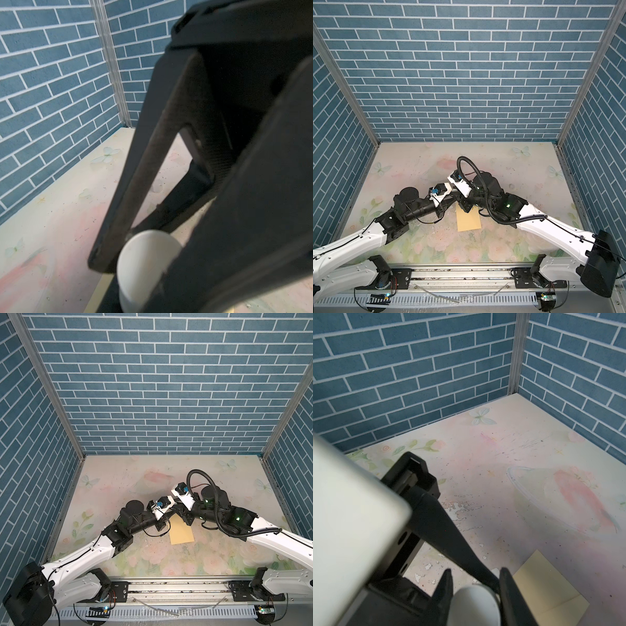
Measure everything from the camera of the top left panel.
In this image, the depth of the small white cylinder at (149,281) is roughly 63 mm.
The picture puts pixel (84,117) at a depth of 668 mm.
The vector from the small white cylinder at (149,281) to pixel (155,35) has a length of 708 mm.
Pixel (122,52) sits 714 mm from the camera.
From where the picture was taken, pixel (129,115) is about 846 mm away.
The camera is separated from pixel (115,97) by 797 mm.
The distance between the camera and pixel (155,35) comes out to 630 mm.
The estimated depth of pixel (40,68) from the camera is 519 mm.
